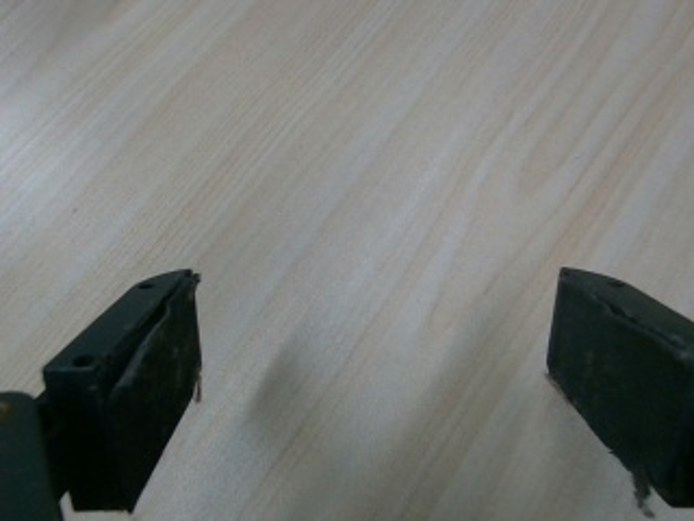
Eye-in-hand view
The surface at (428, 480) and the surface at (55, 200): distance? 15 cm
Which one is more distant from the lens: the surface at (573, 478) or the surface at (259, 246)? the surface at (259, 246)
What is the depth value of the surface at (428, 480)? 11 cm
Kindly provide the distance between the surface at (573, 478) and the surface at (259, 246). 10 cm
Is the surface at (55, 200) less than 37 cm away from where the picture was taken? yes
